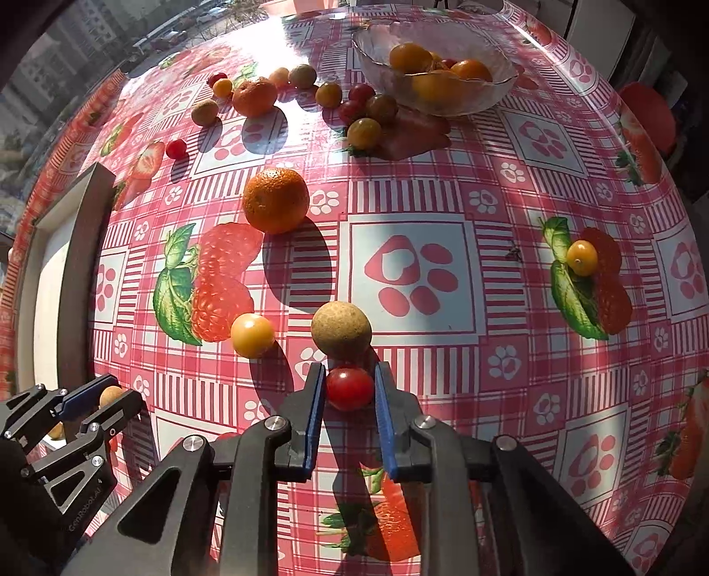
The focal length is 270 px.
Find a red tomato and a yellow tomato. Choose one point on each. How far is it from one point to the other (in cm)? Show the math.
Red tomato: pixel (349, 388), depth ≈ 10.7 cm
Yellow tomato: pixel (253, 335), depth ≈ 12.2 cm
Offset across the image ≈ 4.9 cm
Depth offset = 12.2 - 10.7 = 1.5 cm
Distance = √(offset across the image² + depth offset²) = √(4.9² + 1.5²) = 5.1 cm
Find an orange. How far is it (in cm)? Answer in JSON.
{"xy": [276, 200], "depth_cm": 12.6}
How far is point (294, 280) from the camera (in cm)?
14.5
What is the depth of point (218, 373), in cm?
13.9
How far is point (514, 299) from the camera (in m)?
0.13
